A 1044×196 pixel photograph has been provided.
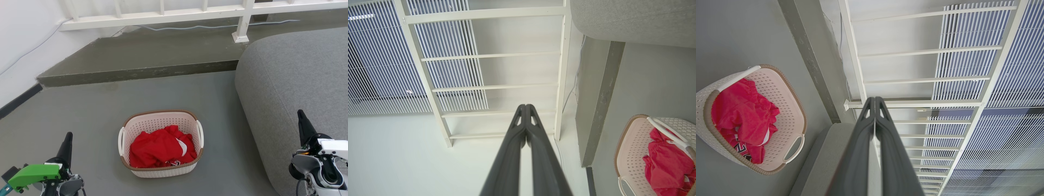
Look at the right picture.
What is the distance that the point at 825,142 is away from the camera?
675mm

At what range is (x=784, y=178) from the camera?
544mm

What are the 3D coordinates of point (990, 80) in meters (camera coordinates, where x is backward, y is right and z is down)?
(-0.771, 0.737, -0.077)

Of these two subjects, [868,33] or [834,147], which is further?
[868,33]

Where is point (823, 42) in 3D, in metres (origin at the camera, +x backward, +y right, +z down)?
(-0.775, -0.272, -0.302)

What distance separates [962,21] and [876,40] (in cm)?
53.4

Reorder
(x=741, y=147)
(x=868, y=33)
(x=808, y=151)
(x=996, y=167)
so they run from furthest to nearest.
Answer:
(x=996, y=167), (x=868, y=33), (x=808, y=151), (x=741, y=147)

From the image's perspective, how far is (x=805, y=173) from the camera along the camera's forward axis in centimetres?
57.0

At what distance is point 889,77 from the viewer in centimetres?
113.5

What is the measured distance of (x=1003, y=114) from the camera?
102.7 centimetres

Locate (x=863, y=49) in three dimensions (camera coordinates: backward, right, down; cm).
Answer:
(-103.2, -4.4, -34.7)

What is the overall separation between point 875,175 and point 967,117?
2.879ft

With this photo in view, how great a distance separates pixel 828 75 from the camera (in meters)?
0.83

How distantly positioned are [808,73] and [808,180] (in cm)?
52.6

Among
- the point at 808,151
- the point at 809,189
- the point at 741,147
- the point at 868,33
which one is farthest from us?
the point at 868,33

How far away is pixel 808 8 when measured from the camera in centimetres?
63.9

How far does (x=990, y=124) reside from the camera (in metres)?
1.09

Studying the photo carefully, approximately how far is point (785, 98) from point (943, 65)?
2.828 feet

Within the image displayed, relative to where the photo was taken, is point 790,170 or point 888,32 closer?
point 790,170

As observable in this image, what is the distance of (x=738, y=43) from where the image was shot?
15.60 inches

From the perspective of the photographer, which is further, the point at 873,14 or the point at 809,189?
the point at 873,14

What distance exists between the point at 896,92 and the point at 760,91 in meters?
0.97

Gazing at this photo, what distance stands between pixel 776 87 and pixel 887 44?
2.606 ft
